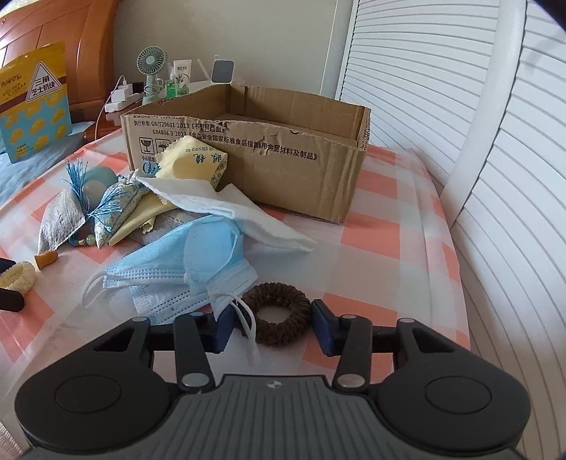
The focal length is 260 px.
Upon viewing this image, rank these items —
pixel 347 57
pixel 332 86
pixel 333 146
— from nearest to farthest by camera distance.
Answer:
pixel 333 146 → pixel 347 57 → pixel 332 86

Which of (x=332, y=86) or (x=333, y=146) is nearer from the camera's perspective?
(x=333, y=146)

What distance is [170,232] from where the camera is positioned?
0.584 feet

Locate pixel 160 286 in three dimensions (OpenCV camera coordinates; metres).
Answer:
(-0.074, 0.028, 0.161)

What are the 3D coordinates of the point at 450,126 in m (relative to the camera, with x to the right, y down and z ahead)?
(0.304, -0.201, 0.348)

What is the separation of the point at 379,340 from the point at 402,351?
15mm

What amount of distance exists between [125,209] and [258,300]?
13.3 cm

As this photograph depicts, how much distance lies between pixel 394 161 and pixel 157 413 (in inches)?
17.23

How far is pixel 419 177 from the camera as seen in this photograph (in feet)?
1.192

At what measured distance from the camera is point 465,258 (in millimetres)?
294

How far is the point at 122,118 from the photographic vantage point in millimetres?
230

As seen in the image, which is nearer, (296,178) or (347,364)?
(347,364)

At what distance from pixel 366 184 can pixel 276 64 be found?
0.824 metres

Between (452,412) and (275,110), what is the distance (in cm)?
46.7

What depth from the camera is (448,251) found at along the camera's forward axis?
0.767ft

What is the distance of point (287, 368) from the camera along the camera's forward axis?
0.140m

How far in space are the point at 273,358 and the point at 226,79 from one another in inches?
31.00

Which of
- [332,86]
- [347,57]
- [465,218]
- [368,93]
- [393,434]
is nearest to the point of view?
[393,434]

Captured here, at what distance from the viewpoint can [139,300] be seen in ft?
0.511

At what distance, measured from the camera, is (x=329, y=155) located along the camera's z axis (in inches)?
7.78

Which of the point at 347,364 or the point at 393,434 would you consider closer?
the point at 393,434

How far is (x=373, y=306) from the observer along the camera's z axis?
0.176m

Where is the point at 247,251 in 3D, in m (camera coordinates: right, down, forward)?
(-0.022, 0.007, 0.210)
